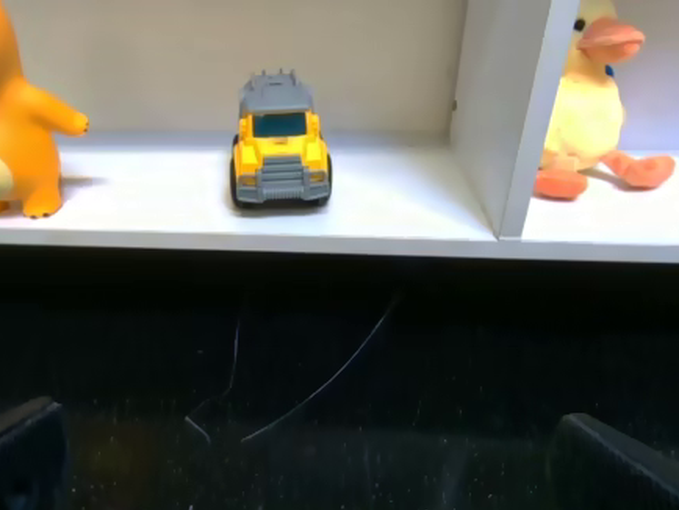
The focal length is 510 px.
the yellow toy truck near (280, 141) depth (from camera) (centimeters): 30.2
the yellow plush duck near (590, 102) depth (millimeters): 324
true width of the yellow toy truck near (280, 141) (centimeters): 5.4
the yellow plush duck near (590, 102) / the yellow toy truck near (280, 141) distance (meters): 0.203
